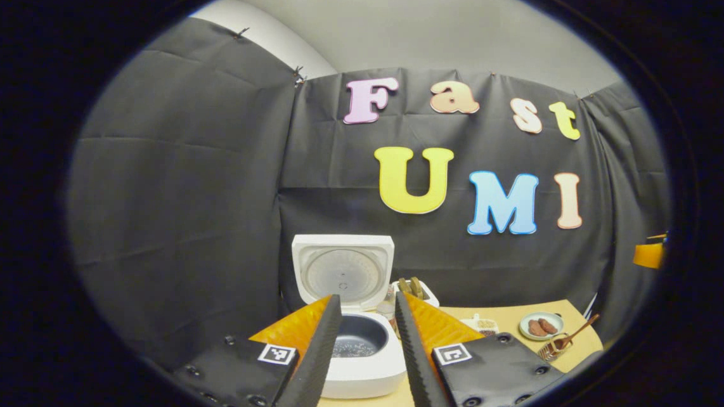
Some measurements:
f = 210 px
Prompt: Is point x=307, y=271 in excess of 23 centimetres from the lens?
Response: Yes

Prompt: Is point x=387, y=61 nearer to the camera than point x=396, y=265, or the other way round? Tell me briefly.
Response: Looks like point x=396, y=265.

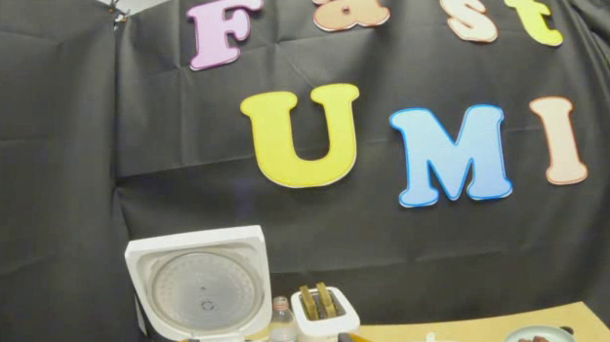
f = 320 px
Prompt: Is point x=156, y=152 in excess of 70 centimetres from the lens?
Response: Yes

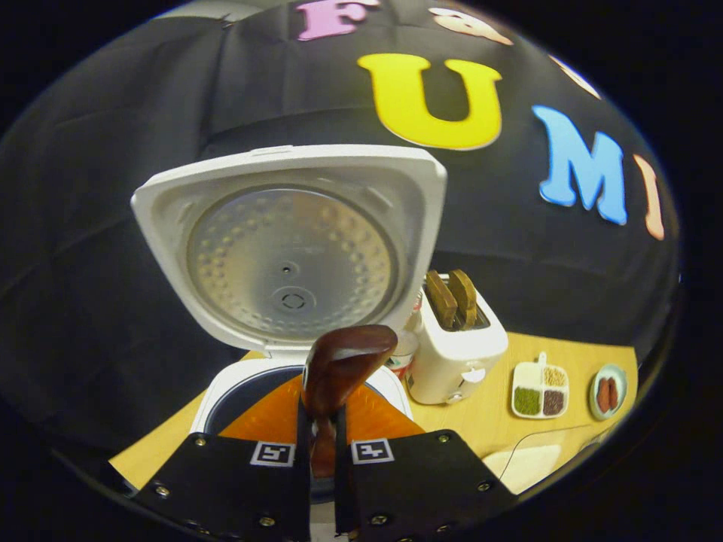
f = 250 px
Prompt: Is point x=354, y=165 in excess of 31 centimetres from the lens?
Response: No

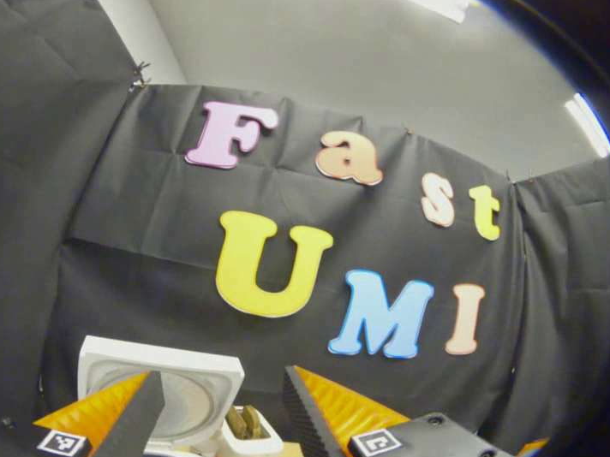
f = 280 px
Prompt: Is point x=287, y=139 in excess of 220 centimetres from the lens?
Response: No

